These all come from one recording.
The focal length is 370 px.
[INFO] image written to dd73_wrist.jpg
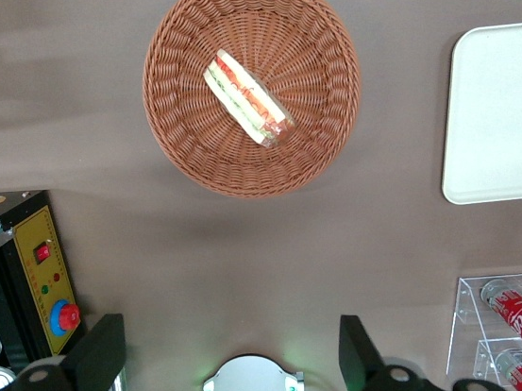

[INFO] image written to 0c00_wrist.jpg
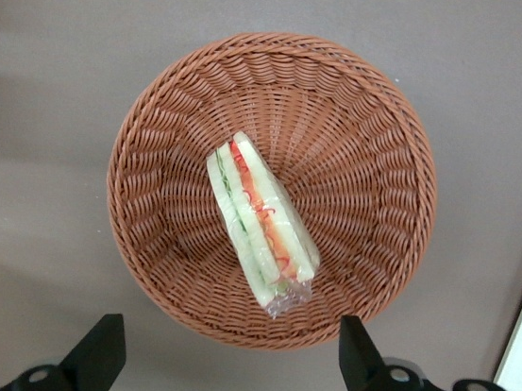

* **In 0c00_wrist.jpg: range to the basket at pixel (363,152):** 351 millimetres
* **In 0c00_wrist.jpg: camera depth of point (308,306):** 376 millimetres
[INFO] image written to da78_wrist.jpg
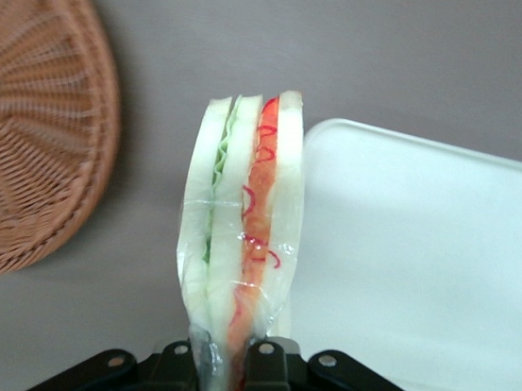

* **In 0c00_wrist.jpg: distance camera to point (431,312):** 403 millimetres
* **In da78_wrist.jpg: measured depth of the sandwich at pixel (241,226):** 142 millimetres
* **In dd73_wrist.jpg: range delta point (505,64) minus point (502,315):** -89 millimetres
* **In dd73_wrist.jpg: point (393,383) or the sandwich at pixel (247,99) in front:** Point (393,383)
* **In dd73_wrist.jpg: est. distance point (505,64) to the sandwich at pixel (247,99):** 389 millimetres
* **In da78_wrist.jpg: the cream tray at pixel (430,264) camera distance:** 355 millimetres
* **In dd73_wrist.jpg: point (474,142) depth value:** 572 millimetres
